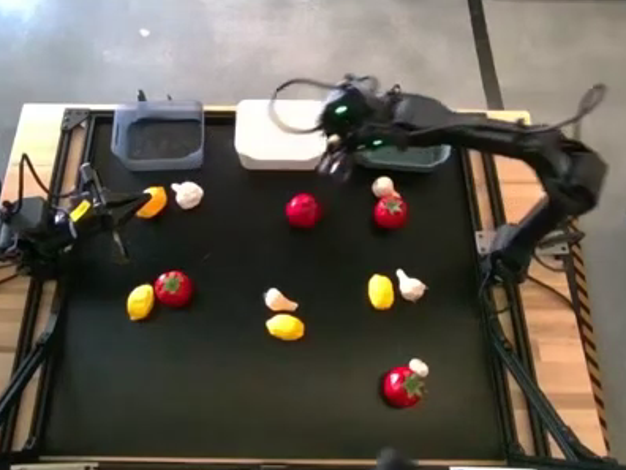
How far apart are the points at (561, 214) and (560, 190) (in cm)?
9.4
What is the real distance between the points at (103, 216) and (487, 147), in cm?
62.9
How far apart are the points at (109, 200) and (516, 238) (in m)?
0.71
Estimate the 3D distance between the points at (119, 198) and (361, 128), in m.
0.44
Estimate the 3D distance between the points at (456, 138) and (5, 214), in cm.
70.4
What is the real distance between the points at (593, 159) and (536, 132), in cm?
9.0
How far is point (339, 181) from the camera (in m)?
0.92
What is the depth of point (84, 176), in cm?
87.8
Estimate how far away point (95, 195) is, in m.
0.89
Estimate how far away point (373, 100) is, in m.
0.80
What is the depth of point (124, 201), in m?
0.89
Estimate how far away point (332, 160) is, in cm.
91.1
